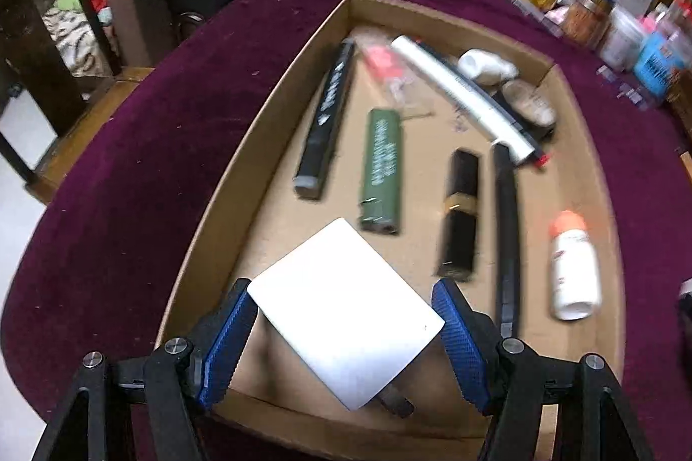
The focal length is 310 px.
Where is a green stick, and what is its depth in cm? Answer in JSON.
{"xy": [381, 172], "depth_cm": 15.8}
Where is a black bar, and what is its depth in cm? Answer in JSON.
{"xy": [326, 117], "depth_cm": 17.3}
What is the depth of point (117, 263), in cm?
12.8
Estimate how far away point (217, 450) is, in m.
0.094
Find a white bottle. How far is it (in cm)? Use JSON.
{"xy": [574, 267], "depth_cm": 12.8}
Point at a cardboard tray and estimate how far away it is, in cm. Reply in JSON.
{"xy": [260, 137], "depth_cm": 14.5}
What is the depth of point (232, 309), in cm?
9.2
